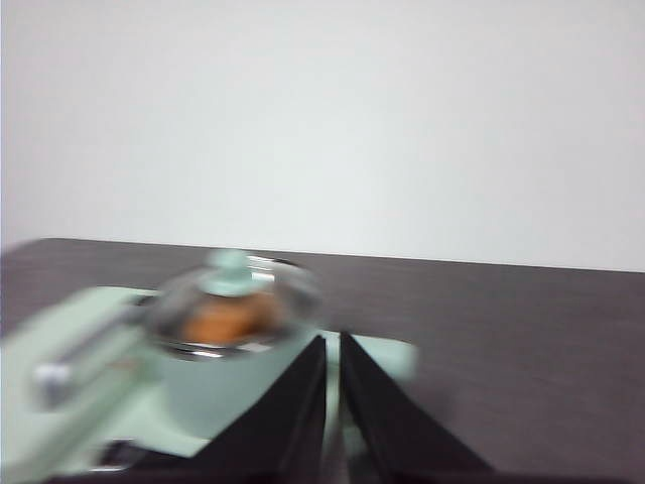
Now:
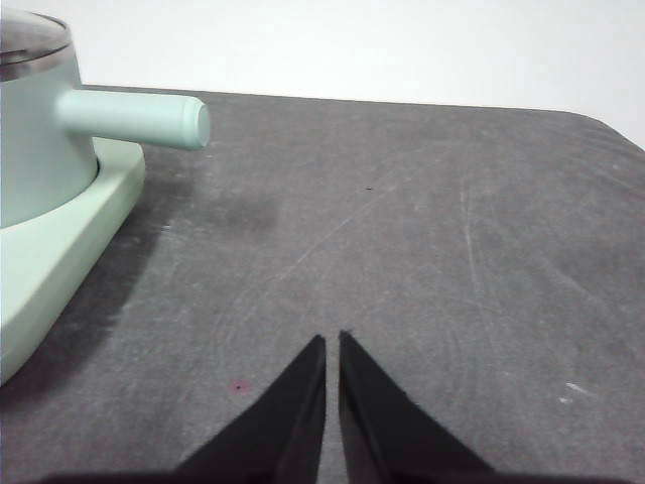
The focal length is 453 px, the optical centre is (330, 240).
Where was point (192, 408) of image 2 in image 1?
out of view
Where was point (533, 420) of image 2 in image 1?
out of view
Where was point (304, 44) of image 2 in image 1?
[477, 221]
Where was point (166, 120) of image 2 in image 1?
[387, 363]
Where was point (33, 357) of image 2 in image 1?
out of view
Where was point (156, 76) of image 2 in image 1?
[351, 246]
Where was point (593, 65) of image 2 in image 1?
out of view
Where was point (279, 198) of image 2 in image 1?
[460, 388]
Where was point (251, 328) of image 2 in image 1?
out of view
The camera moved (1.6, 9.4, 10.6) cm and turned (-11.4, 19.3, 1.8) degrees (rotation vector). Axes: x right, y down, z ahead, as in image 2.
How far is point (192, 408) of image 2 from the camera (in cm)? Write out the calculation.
Match in image 1: out of view, so can't triangulate
Estimated depth ~ 23.5 cm
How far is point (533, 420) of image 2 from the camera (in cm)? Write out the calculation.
Match in image 1: out of view, so can't triangulate
Estimated depth ~ 24.4 cm
